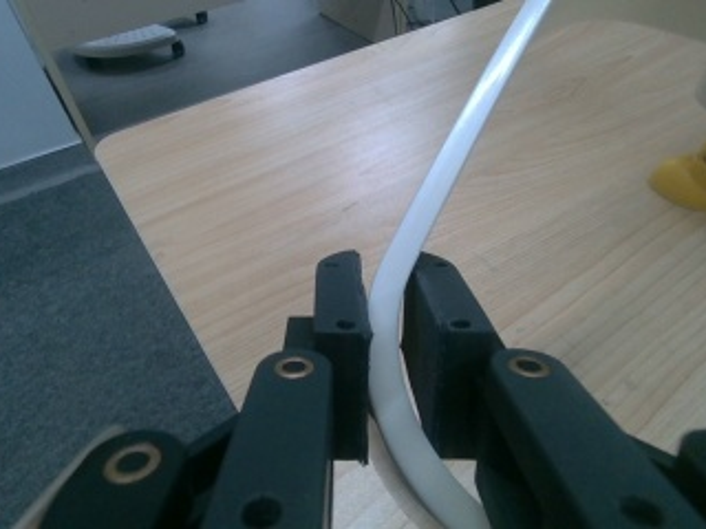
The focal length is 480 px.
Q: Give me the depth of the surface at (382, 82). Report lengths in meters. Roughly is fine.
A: 0.46 m
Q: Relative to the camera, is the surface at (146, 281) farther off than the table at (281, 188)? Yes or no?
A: yes
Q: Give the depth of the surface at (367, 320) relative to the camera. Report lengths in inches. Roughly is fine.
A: 3 in
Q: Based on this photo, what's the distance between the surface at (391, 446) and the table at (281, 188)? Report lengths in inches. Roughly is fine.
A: 12 in
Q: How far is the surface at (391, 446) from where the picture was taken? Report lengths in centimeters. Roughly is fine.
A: 8 cm
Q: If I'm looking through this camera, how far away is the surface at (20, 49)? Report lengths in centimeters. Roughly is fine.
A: 114 cm
